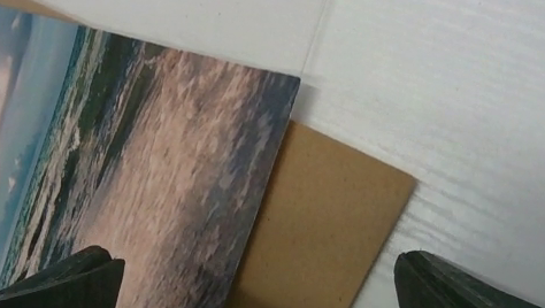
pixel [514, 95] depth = 15 centimetres
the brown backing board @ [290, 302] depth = 16 centimetres
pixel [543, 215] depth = 14 centimetres
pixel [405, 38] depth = 16 centimetres
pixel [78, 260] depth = 13 centimetres
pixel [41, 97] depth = 22 centimetres
